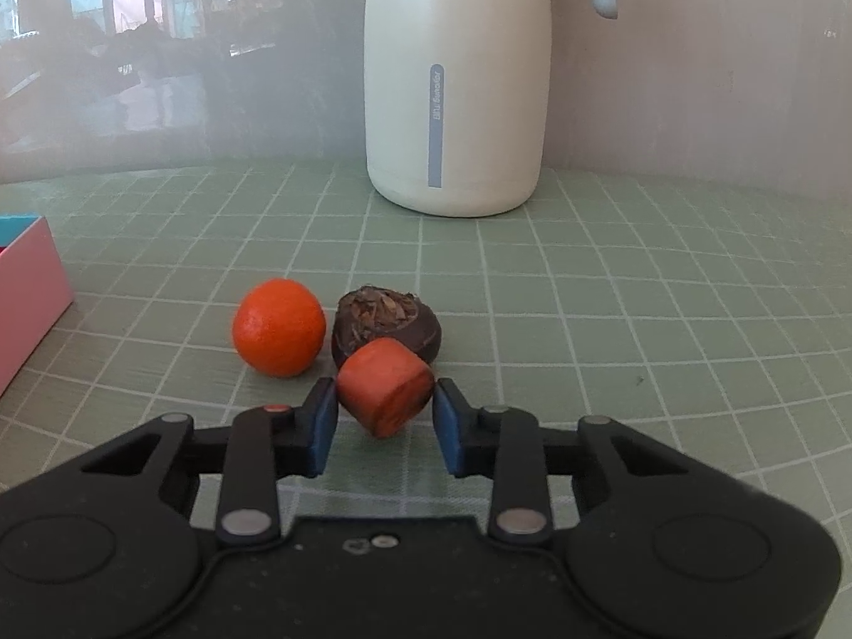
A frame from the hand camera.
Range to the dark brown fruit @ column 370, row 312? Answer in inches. That's 7.4 inches.
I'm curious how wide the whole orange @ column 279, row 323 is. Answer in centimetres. That'd be about 3.6 centimetres.
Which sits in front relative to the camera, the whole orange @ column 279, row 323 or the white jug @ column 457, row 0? The whole orange is nearer the lens.
